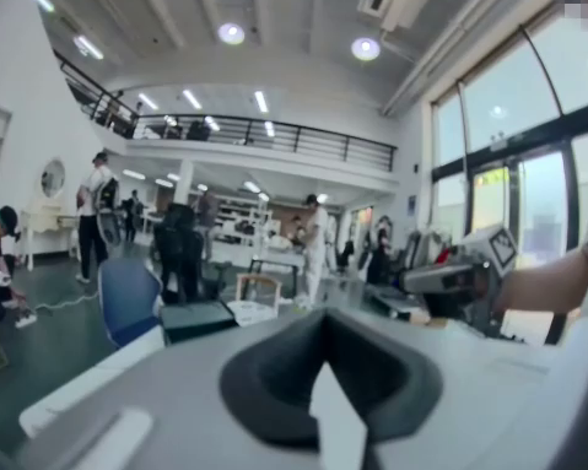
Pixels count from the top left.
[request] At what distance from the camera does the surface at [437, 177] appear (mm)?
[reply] 2736 mm.
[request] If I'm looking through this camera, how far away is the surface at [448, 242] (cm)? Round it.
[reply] 215 cm.
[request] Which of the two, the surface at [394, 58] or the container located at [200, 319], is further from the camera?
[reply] The surface at [394, 58].
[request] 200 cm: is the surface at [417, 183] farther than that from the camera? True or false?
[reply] True.
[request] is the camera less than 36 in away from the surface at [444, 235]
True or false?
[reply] False.
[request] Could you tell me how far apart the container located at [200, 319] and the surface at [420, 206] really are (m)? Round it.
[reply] 3.66 m.
